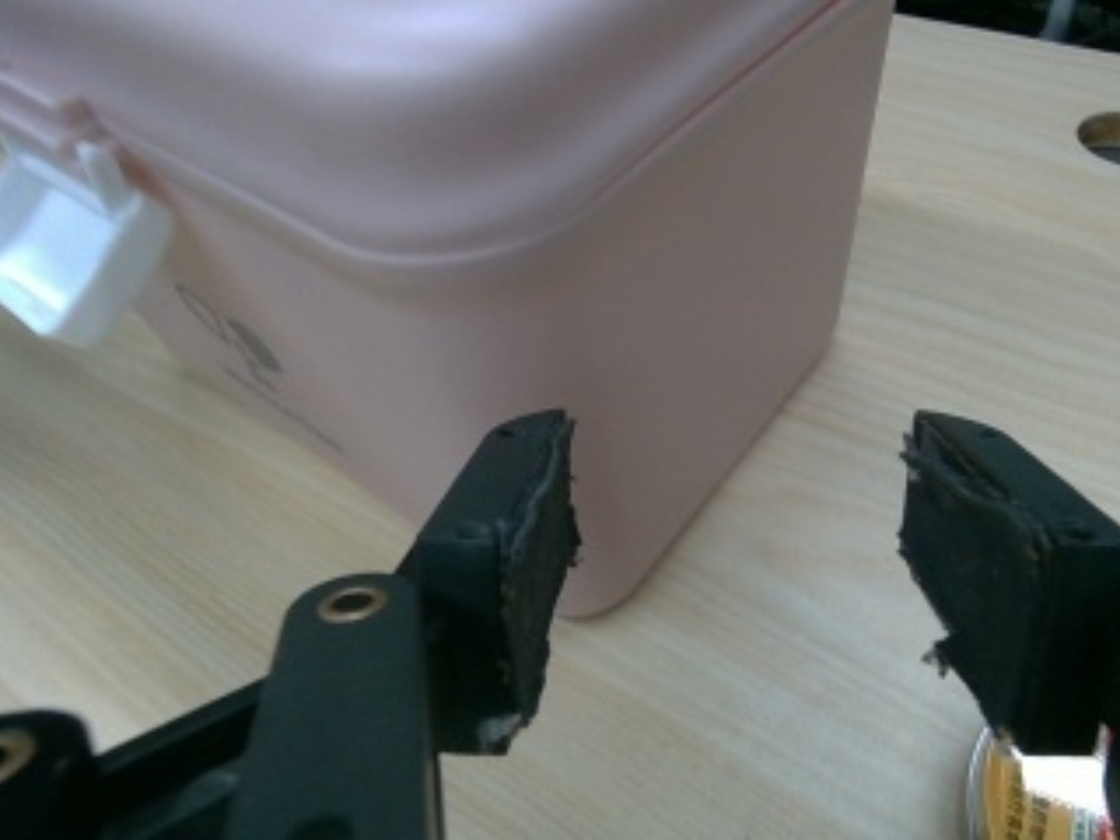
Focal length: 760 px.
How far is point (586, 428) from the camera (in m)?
0.149
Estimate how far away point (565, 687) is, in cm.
19.2
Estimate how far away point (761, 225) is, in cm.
17.7
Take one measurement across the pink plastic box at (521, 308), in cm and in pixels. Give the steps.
Actual span ≈ 20.4 cm
Endpoints: (12, 308), (834, 308)
Span in the image = 834 - 12 = 822 px
